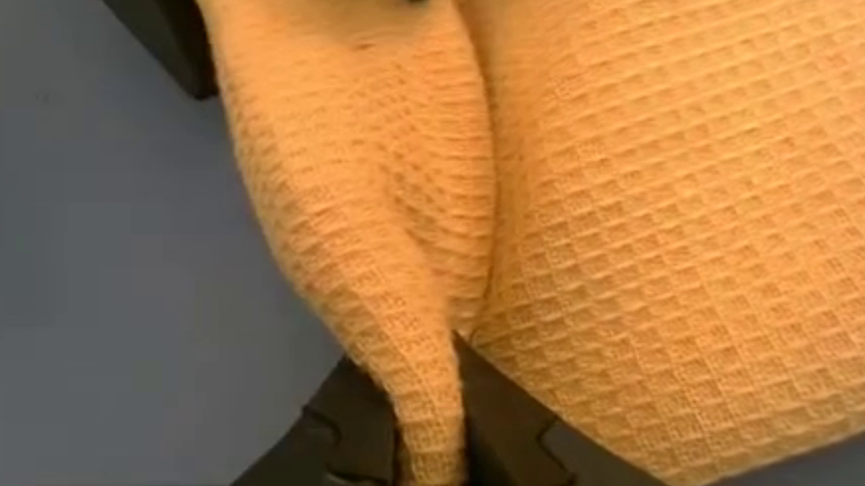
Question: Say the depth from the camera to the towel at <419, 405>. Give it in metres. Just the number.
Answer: 0.079

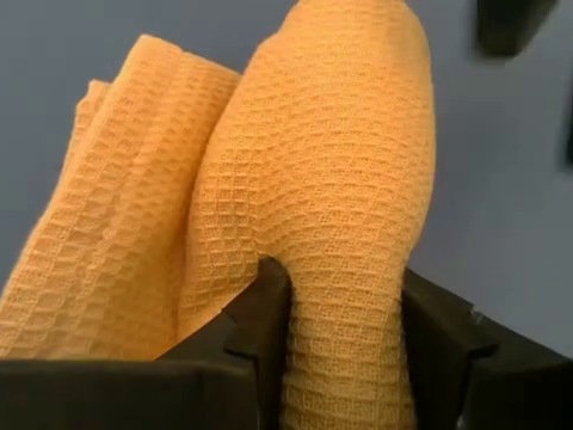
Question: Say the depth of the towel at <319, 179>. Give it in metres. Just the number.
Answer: 0.088

